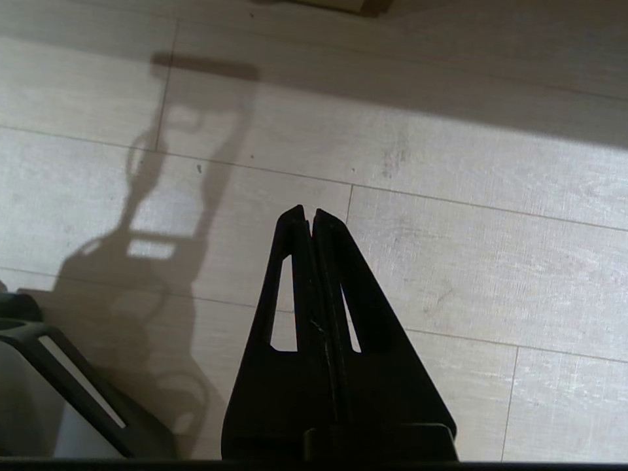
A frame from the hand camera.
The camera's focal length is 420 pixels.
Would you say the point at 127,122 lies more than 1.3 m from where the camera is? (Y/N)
N
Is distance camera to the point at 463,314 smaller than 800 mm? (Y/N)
Y
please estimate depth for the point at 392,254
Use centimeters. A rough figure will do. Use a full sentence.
In camera coordinates, the point at 392,254 has a depth of 63 cm.
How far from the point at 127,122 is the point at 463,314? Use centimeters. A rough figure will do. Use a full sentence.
Measured point to point, the point at 463,314 and the point at 127,122 are 57 cm apart.
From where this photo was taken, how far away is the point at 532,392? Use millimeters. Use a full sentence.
The camera is separated from the point at 532,392 by 658 mm.
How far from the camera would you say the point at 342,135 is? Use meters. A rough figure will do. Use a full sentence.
In camera coordinates, the point at 342,135 has a depth of 0.62 m.
